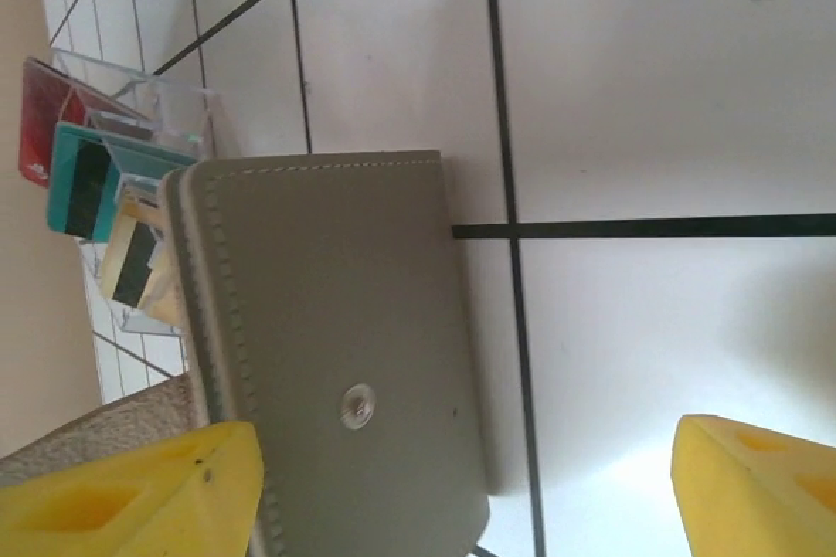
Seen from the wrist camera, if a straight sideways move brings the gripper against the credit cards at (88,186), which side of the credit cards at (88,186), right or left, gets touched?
right
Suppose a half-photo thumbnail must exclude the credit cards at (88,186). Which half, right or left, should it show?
right
